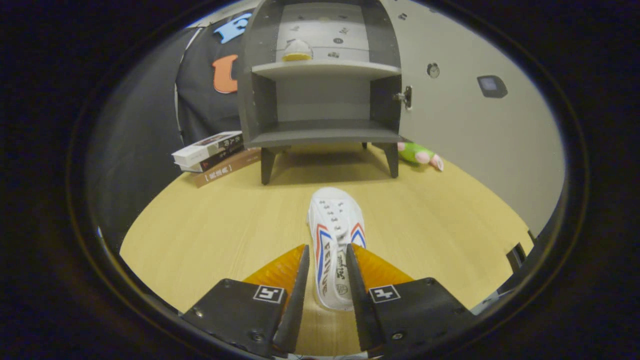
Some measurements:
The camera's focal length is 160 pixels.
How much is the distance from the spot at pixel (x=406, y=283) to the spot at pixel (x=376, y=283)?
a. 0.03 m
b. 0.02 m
b

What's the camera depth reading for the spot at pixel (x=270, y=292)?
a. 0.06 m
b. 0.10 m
a

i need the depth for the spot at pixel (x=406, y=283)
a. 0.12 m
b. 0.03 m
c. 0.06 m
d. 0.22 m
c

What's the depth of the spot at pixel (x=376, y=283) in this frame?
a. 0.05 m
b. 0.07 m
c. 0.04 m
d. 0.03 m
b

